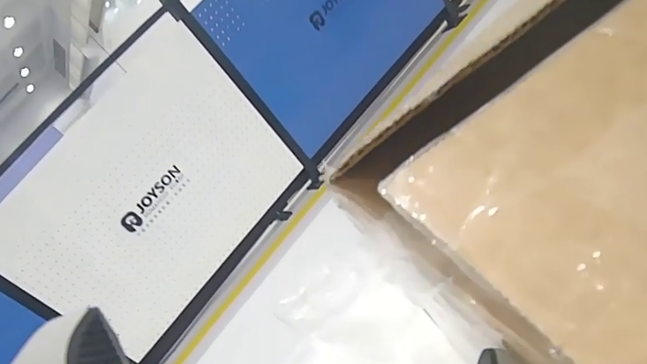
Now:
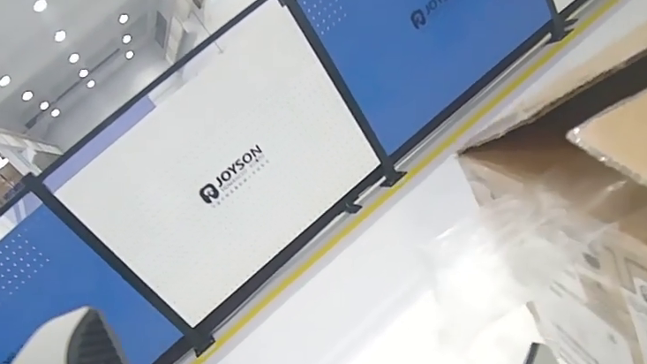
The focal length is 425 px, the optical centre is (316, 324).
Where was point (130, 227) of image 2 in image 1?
[54, 268]
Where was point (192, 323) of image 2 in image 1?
[137, 359]
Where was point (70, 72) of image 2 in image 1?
out of view
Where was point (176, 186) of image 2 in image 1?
[95, 219]
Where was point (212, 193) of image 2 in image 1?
[134, 220]
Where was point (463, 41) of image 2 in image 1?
[365, 37]
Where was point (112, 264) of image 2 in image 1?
[42, 310]
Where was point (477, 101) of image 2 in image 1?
[388, 93]
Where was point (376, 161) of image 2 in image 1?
[299, 165]
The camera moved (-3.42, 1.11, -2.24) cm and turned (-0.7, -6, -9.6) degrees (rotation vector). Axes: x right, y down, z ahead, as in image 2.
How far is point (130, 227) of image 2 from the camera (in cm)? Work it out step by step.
In image 1: (54, 268)
Lens distortion: too large to triangulate
Depth by eye ≈ 211.6 cm
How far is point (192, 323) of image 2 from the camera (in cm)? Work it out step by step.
In image 1: (137, 359)
Lens distortion: small
Corrected for the turn = (137, 359) rotated by (0.7, 6, 9.6) degrees = (185, 327)
Shift in x = 185 − 192 = -7 px, too small to triangulate
Depth by eye ≈ 239.9 cm
